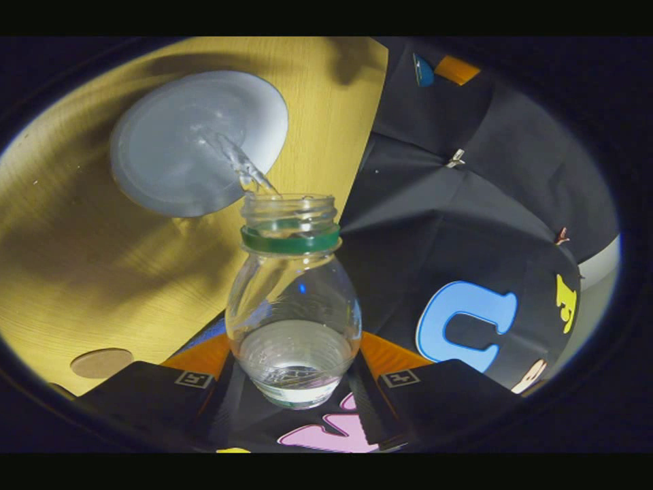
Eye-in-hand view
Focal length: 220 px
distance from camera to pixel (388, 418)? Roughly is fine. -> 54 mm
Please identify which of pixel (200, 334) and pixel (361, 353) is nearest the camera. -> Pixel (361, 353)
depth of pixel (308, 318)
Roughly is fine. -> 81 mm
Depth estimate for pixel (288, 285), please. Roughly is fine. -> 80 mm
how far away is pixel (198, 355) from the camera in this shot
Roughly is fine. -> 86 mm
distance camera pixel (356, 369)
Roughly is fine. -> 94 mm
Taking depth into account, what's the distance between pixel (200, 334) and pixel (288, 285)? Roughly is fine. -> 175 mm
